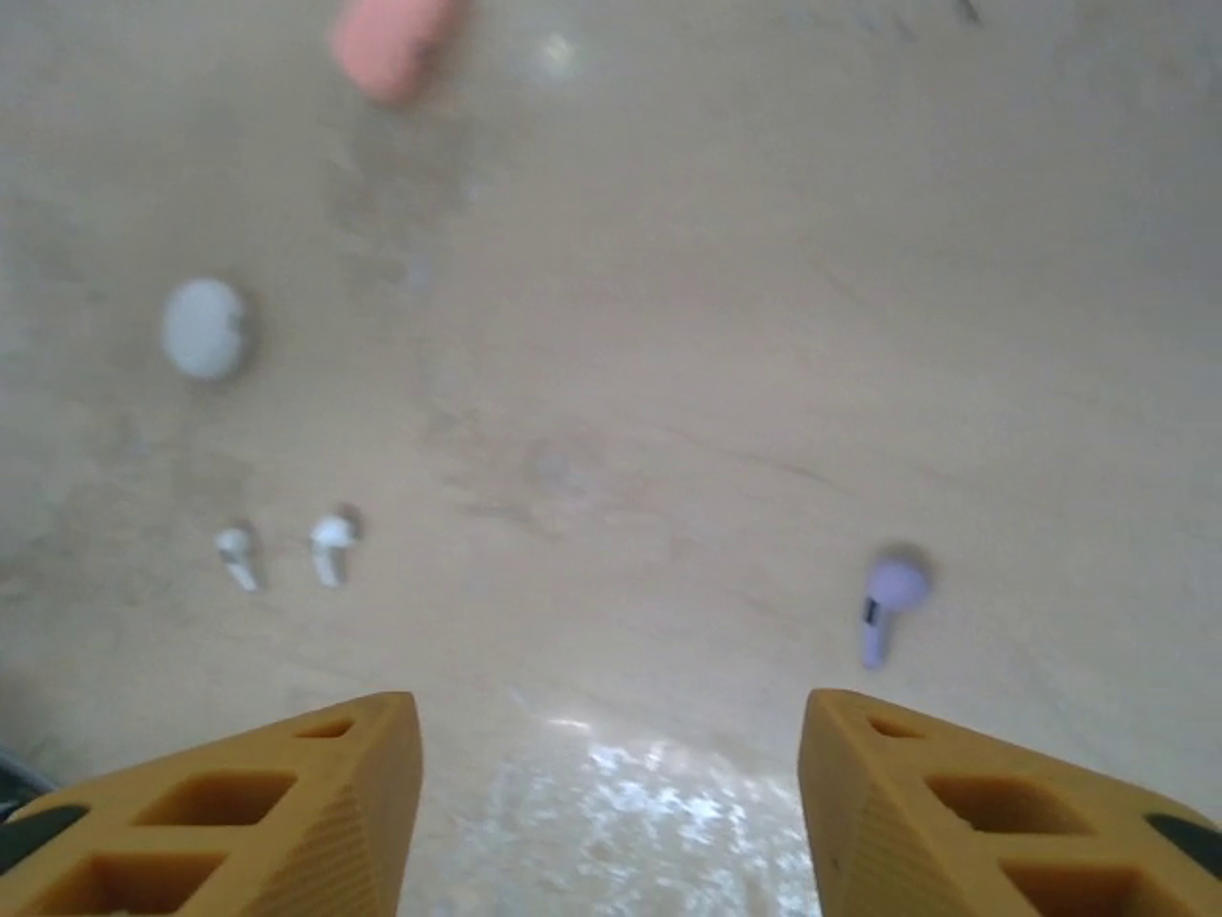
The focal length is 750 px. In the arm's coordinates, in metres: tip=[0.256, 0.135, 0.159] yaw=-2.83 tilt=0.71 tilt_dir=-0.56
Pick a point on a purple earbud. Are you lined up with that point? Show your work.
Purple earbud: pixel (902, 583)
Going straight down, the gripper lands at: (858, 590)
Offset right in the picture ≈ 0.014 m
Offset up in the picture ≈ 0.004 m
Picture right, in the arm's axes = (cos(yaw), sin(yaw)) = (cos(-2.83), sin(-2.83)) = (-0.952, -0.307)
Picture up, in the arm's axes = (-sin(yaw), cos(yaw)) = (0.307, -0.952)
Move = offset right × picture right + offset up × picture up = 0.014 × (-0.952, -0.307) + 0.004 × (0.307, -0.952) = (-0.012, -0.008) m
Target = tip + move = (0.256, 0.135) + (-0.012, -0.008) = (0.244, 0.127) m
Length of the move = √((-0.012)² + (-0.008)²) = 0.014 m
Lined up (within 0.02 m)? 0.014 < 0.02, so yes
